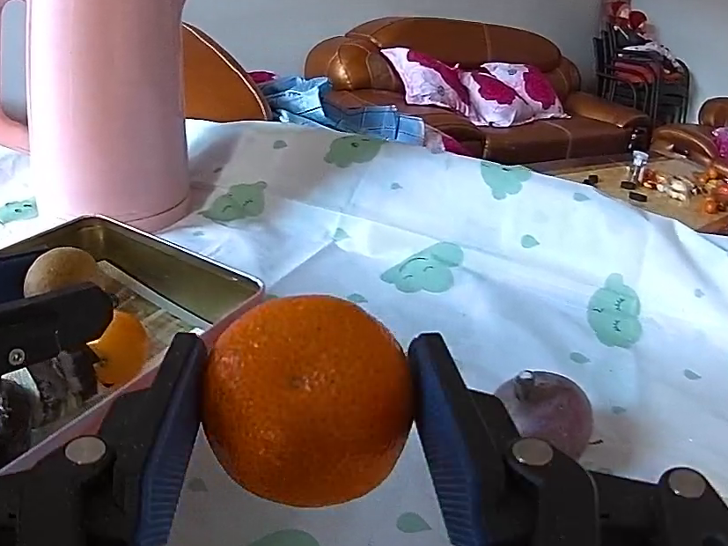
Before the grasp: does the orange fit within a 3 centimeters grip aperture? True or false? false
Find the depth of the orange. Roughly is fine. roughly 10 centimeters
